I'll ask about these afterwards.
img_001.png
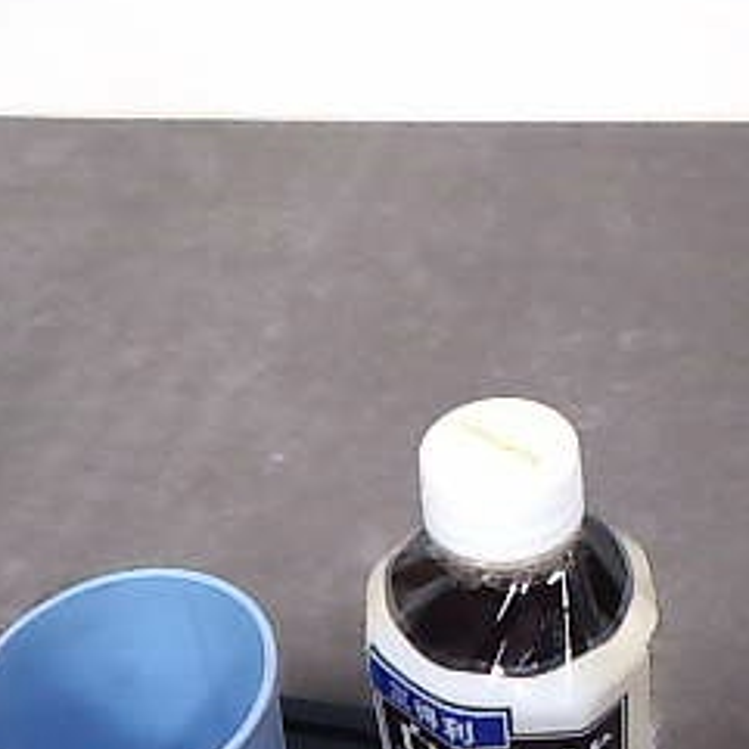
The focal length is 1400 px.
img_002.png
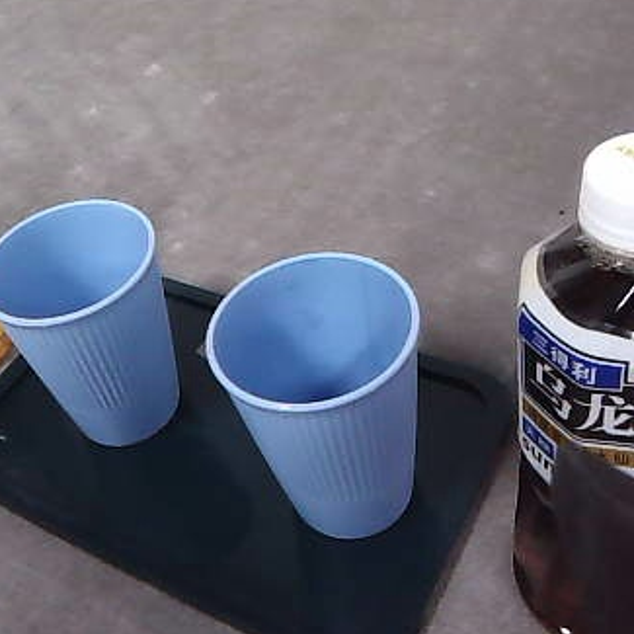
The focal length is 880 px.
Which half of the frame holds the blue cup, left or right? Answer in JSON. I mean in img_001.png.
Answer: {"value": "left"}
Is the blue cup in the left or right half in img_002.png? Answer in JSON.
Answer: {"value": "left"}
